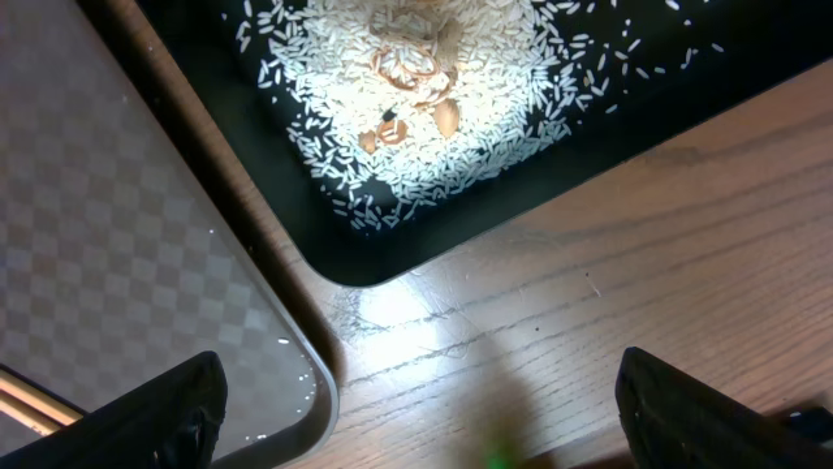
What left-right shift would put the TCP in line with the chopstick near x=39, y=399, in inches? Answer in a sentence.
The lateral shift required before the jaws line up with the chopstick near x=39, y=399 is 8.5 in left.
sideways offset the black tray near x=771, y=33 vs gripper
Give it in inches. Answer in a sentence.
In the left-right direction, the black tray is displaced from the claw by 6.2 in right.
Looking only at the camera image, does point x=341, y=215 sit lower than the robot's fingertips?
No.
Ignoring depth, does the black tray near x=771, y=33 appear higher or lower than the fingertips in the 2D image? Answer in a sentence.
The black tray near x=771, y=33 is higher in the 2D image.
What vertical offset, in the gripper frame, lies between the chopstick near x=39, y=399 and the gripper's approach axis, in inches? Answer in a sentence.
In the gripper frame, the vertical correction needed to align with the chopstick near x=39, y=399 is 4.6 in down.
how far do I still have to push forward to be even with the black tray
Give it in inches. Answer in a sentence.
The along-axis distance from the fingertips to the black tray works out to 5.2 in.
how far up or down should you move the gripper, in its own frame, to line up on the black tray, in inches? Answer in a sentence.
Seen from the wrist camera, the black tray sits off the gripper axis vertically, at 2.9 in up.
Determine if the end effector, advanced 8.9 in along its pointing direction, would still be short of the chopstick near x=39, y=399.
No
